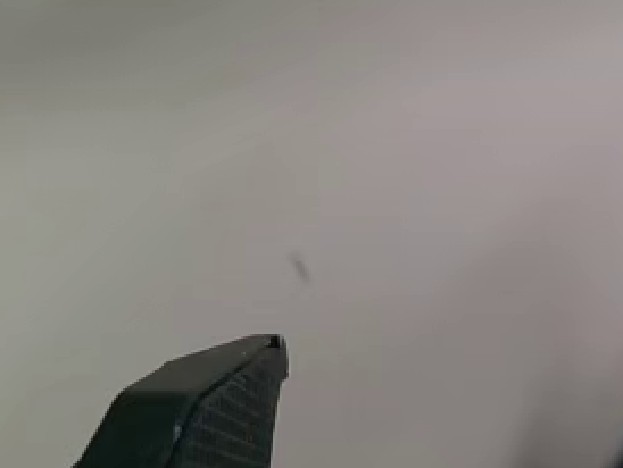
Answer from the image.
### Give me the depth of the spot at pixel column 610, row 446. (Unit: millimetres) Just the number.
143

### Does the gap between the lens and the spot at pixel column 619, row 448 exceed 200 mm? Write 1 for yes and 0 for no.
0

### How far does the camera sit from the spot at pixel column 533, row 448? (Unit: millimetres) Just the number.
145

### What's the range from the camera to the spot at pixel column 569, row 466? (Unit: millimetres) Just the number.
142

